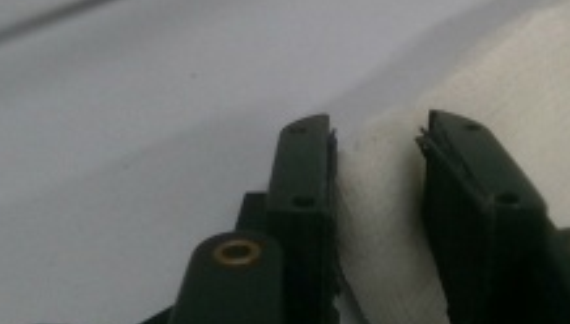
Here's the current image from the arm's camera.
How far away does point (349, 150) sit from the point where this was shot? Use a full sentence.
The distance between the lens and point (349, 150) is 0.094 m.

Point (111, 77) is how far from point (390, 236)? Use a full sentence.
In the real scene, point (390, 236) and point (111, 77) are separated by 0.066 m, point to point.

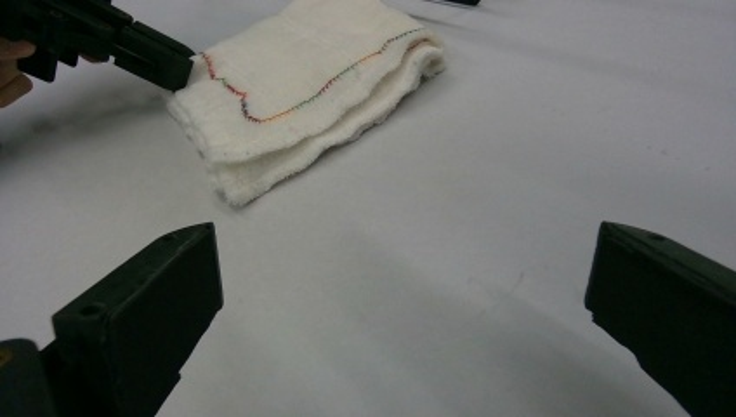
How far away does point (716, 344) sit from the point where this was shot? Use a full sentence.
The distance between the lens and point (716, 344) is 0.062 m.

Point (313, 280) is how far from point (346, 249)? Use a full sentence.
In the real scene, point (346, 249) and point (313, 280) are separated by 0.018 m, point to point.

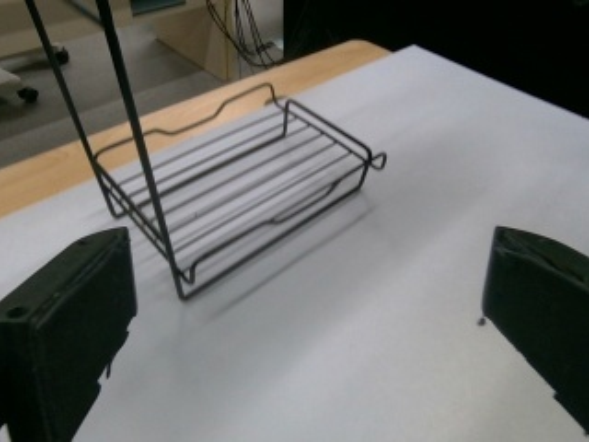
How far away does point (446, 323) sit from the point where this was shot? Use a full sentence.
The distance between the lens and point (446, 323) is 0.289 m.

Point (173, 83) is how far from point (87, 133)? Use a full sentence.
In the real scene, point (87, 133) and point (173, 83) are separated by 0.459 m, point to point.

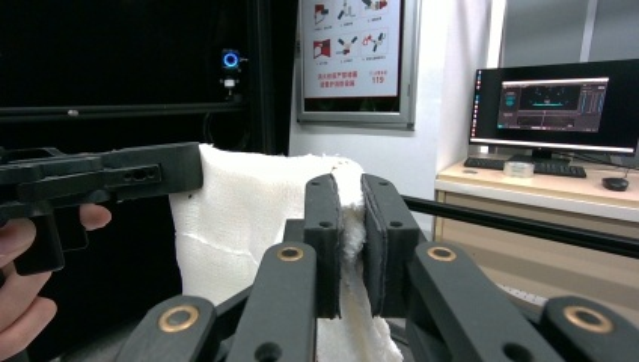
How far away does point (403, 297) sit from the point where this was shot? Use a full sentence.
The distance between the lens and point (403, 297) is 0.079 m.

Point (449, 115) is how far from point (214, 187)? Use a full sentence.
In the real scene, point (214, 187) and point (449, 115) are separated by 1.360 m, point to point.

